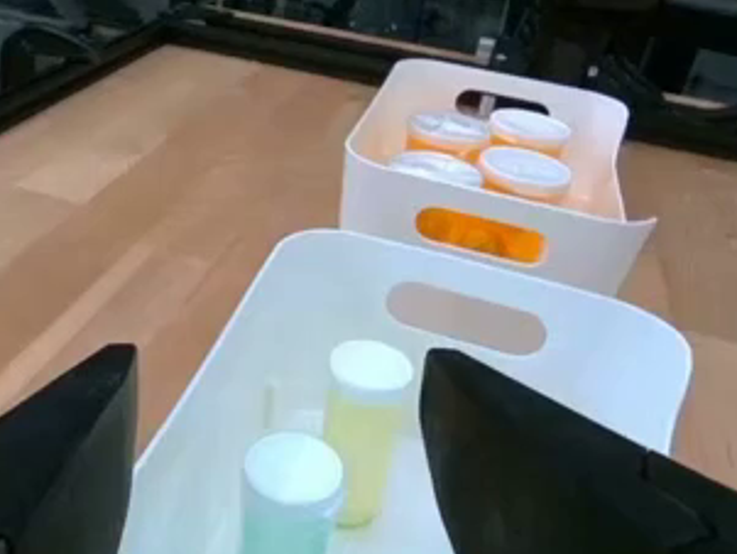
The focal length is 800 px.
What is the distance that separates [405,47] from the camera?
84.2 cm

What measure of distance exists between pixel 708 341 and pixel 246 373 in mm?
279

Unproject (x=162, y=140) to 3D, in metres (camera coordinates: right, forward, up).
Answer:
(-0.148, 0.552, 0.098)

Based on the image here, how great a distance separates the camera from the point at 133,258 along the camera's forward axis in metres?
0.408

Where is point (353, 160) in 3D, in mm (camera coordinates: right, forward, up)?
(-8, 366, 53)

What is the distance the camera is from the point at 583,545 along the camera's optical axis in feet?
0.236

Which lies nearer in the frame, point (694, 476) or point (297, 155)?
point (694, 476)

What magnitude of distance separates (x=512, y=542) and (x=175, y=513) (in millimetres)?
173

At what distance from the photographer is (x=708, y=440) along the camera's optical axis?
37.8 centimetres

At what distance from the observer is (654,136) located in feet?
2.419

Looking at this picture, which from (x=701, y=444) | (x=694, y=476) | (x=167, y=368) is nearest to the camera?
(x=694, y=476)

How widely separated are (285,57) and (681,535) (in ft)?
2.425

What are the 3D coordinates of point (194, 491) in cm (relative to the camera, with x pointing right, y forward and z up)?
(-5.6, 24.9, -6.8)

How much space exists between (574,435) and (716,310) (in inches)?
17.21

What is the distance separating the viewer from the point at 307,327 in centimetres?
30.7

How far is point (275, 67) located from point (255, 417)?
1.665 ft

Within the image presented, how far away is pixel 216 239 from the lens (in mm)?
444

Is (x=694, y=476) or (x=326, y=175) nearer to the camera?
(x=694, y=476)

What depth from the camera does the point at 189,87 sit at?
662 mm

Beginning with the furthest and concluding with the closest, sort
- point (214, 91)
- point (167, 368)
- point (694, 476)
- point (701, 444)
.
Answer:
point (214, 91), point (701, 444), point (167, 368), point (694, 476)

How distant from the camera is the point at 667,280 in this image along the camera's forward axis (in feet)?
1.668
